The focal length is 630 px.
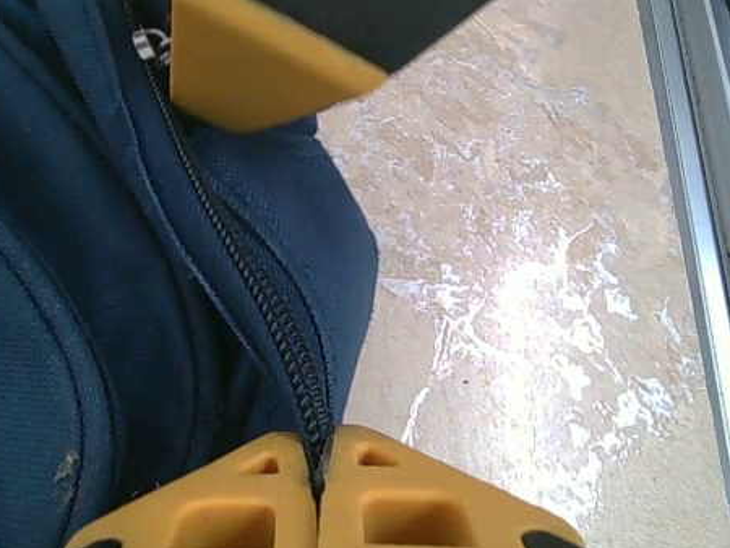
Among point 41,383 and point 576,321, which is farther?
point 576,321

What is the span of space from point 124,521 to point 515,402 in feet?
0.504

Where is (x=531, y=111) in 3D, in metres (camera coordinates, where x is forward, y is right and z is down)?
(0.249, 0.064, -0.064)

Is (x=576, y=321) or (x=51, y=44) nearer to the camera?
(x=51, y=44)

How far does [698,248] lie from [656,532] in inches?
4.12

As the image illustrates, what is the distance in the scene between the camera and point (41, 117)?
0.399 feet

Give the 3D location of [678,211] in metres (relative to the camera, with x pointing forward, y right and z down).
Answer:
(0.248, 0.118, -0.024)

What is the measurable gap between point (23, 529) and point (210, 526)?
1.77 inches

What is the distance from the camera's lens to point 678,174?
0.255 m

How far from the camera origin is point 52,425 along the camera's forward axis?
101 millimetres

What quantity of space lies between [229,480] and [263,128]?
0.068 metres

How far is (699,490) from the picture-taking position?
203mm

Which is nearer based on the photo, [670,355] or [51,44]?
[51,44]

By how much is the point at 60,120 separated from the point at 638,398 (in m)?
0.186

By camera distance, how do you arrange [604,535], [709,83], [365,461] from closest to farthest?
[365,461] < [604,535] < [709,83]

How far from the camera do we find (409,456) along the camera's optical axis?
83 mm

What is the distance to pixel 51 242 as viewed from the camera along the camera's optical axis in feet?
0.380

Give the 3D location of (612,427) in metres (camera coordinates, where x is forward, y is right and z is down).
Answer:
(0.206, 0.076, 0.047)

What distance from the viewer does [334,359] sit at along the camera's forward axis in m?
0.104

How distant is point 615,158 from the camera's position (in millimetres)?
247

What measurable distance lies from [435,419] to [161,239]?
4.31 inches

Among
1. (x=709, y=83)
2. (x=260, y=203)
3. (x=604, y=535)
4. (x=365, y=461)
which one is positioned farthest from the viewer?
(x=709, y=83)

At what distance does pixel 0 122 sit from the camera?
0.120m
